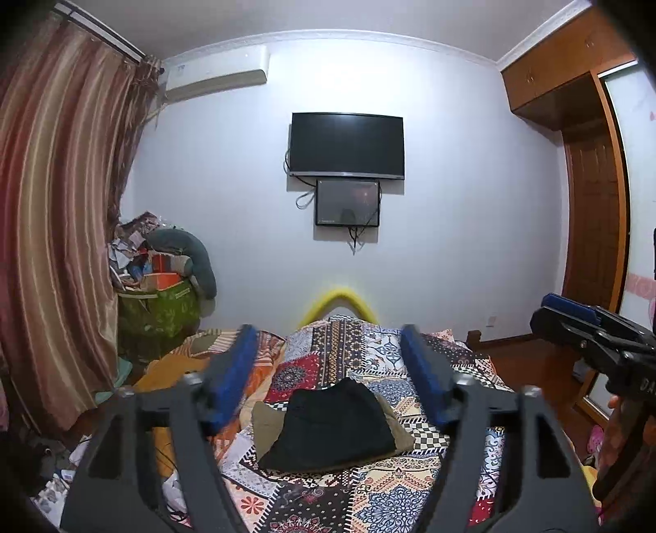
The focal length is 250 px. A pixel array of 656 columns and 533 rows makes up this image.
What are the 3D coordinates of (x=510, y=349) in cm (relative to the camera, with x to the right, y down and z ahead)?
(160.5, 75.3, 173.1)

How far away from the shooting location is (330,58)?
56.33 inches

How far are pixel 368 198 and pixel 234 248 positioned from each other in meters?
0.960

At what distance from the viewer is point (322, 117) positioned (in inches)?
57.17

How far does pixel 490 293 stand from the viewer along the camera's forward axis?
1.749m

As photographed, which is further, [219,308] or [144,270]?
[219,308]

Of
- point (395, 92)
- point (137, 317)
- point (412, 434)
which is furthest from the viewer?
point (395, 92)

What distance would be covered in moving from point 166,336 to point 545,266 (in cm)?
307.3

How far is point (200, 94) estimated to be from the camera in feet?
4.881

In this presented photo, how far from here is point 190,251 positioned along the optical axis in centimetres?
149.1

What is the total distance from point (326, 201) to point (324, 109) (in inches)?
26.91

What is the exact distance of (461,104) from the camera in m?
1.485

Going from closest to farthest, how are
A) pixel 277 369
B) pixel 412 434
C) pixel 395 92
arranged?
pixel 412 434 → pixel 277 369 → pixel 395 92

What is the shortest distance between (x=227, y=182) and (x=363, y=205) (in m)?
0.942

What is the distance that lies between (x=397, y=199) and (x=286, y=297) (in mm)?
1009

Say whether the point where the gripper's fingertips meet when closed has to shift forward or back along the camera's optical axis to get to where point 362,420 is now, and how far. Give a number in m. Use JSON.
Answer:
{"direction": "forward", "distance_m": 0.305}

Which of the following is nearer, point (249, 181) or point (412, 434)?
point (412, 434)

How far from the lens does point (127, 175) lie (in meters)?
1.453

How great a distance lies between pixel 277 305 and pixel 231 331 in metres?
0.615

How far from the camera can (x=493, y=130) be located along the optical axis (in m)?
1.517

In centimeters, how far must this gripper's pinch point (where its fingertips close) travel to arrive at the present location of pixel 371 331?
82.8

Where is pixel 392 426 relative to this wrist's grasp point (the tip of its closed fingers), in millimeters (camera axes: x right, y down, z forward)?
(134, 308, 316)

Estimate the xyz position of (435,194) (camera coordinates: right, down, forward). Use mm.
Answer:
(738, -493, 1610)

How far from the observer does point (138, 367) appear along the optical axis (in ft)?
4.203

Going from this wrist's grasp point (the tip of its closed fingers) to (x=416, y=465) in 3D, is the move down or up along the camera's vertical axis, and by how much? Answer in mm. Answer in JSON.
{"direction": "down", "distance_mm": 350}

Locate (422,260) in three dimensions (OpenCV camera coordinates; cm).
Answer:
(65.4, -3.5, 169.0)

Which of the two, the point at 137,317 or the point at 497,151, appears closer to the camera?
the point at 137,317
